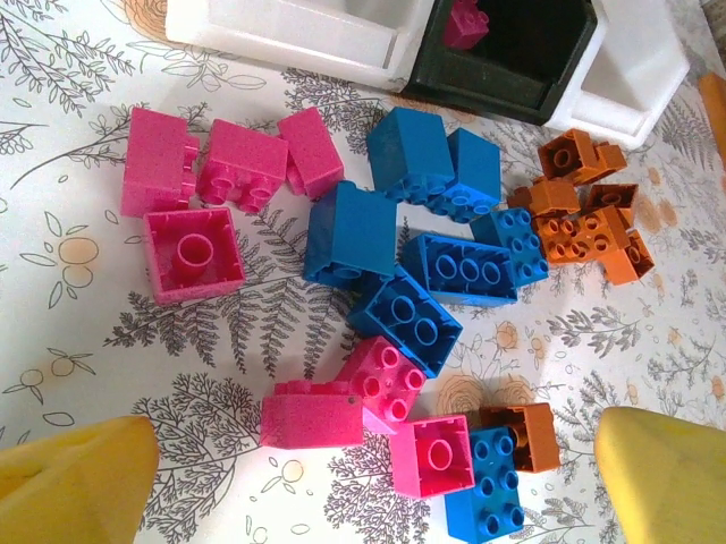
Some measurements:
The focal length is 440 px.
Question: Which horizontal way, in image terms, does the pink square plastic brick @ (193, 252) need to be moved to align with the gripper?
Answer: right

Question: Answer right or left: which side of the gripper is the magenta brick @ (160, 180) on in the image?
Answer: left

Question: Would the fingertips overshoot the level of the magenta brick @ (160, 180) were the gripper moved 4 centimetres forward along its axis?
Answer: no

